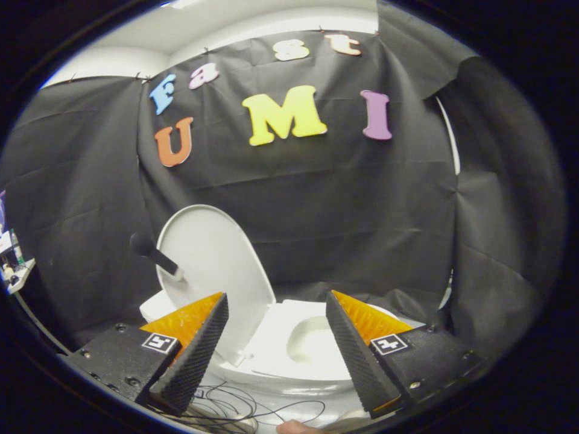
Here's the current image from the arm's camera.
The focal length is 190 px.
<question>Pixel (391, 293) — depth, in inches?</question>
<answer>around 41.3 inches</answer>
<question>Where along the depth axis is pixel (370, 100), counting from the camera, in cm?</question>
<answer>around 73.4 centimetres</answer>
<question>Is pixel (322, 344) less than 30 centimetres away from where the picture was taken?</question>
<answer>no</answer>
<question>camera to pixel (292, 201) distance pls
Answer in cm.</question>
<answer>around 101.2 centimetres</answer>
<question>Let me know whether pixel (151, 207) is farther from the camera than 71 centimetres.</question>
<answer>yes</answer>
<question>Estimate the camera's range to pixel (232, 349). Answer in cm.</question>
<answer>around 34.8 centimetres</answer>
